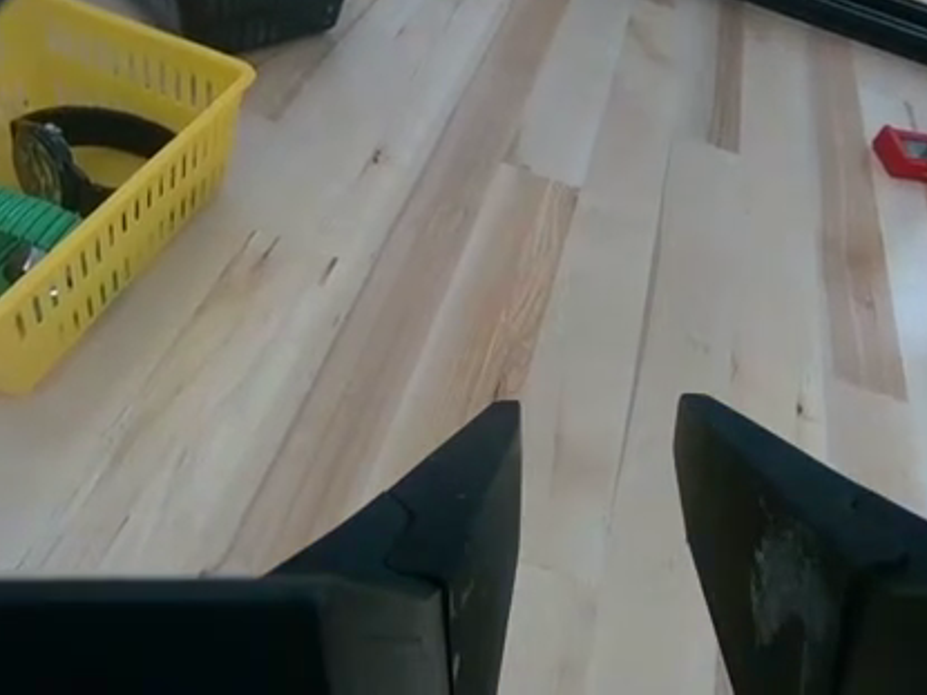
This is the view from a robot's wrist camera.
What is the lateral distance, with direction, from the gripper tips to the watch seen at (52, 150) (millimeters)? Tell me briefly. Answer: My estimate is 192 millimetres to the left.
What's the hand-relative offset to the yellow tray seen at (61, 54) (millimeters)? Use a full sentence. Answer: The yellow tray is 212 millimetres to the left, 49 millimetres up and 220 millimetres forward.
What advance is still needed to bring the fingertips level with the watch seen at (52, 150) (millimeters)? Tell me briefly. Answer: 172 millimetres.
